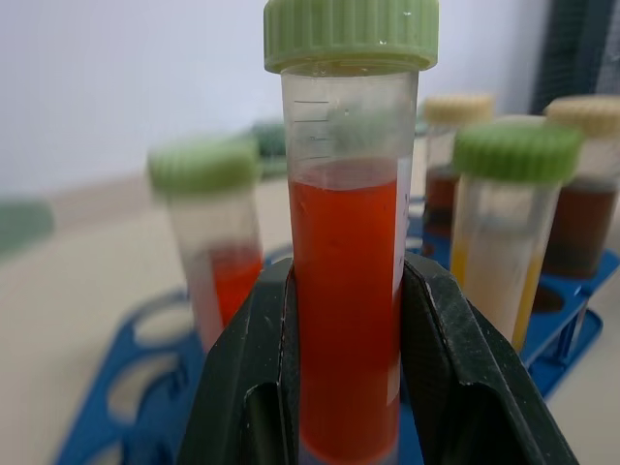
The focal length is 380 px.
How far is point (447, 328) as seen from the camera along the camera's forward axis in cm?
6.4

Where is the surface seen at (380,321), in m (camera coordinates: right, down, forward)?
(0.015, 0.018, 0.081)

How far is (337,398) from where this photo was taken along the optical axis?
8.7 cm

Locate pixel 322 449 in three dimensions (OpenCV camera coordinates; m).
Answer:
(0.003, 0.052, 0.092)

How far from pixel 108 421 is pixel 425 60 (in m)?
0.134

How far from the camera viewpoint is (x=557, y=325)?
14.2cm

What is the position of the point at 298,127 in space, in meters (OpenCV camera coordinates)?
(-0.002, -0.022, 0.076)

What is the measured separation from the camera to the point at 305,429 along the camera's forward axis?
0.311 ft

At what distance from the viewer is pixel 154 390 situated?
5.23 inches

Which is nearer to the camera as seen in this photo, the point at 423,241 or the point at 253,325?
the point at 253,325

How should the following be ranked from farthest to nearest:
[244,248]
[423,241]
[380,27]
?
[423,241] > [244,248] > [380,27]

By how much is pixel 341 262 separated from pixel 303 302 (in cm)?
1.5

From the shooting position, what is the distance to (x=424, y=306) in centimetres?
7.0

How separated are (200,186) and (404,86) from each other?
6.5cm

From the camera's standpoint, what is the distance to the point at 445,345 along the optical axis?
6.1 cm

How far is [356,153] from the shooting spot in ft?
0.239

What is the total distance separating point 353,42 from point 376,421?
0.267 ft

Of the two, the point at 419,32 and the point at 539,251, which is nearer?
the point at 419,32

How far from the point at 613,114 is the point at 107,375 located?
0.675ft

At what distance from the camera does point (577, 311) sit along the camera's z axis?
15.2cm

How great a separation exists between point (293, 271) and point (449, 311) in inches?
1.43

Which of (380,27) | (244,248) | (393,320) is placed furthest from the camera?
(244,248)

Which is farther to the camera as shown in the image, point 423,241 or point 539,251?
point 423,241
